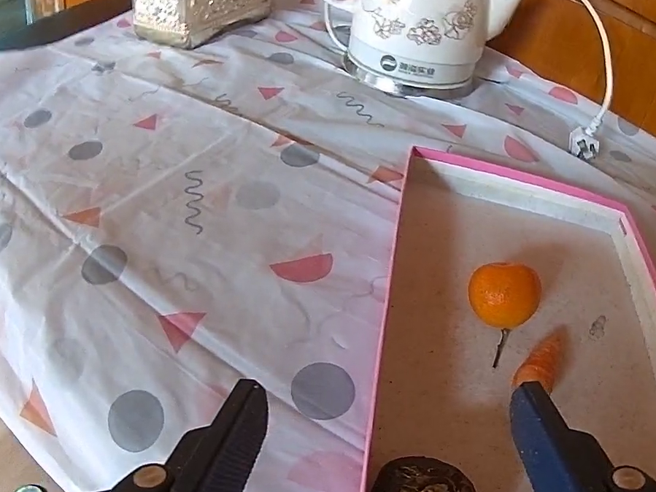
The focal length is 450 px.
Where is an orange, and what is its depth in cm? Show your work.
Pixel: (502, 290)
Endpoints: (468, 296), (540, 296)
Size in the image = 540 − 468 = 72 px
Real size ≈ 4.0 cm
Distance from the camera = focal length × real size ÷ size in the image = 450 × 4.0 ÷ 72 = 25.0 cm
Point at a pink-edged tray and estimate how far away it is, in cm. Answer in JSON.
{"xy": [465, 212], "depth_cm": 32.2}
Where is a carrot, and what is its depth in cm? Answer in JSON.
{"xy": [543, 363], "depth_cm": 22.1}
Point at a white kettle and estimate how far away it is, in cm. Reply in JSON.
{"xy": [425, 11], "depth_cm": 38.3}
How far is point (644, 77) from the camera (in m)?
0.449
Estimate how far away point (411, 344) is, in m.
0.235
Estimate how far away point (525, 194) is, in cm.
33.5
